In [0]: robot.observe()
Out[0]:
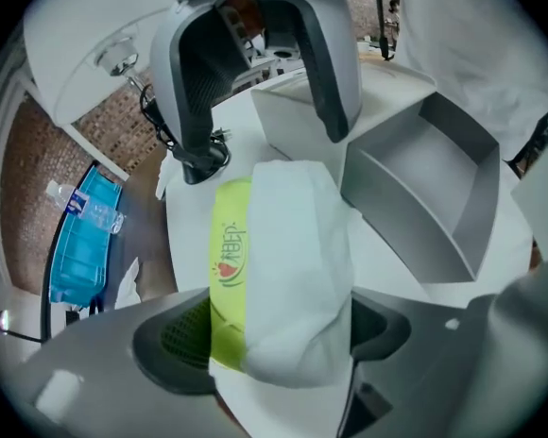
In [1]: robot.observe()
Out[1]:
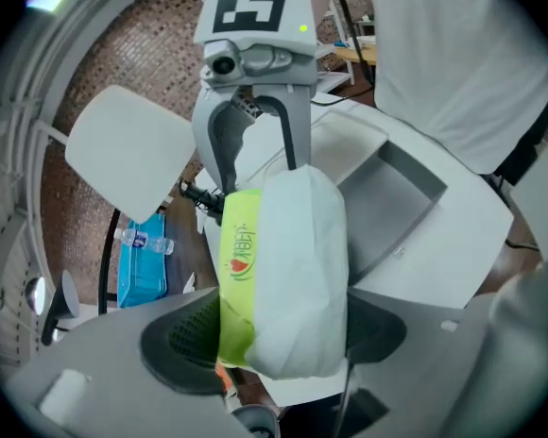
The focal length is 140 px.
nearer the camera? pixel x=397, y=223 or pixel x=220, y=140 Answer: pixel x=220, y=140
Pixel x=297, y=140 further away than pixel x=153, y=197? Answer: no
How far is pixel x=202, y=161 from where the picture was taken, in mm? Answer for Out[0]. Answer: 195 mm
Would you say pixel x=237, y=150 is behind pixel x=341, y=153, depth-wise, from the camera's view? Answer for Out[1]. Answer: no
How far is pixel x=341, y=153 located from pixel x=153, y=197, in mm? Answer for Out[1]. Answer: 295 mm
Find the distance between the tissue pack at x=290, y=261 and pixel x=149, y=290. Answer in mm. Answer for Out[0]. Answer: 253 mm
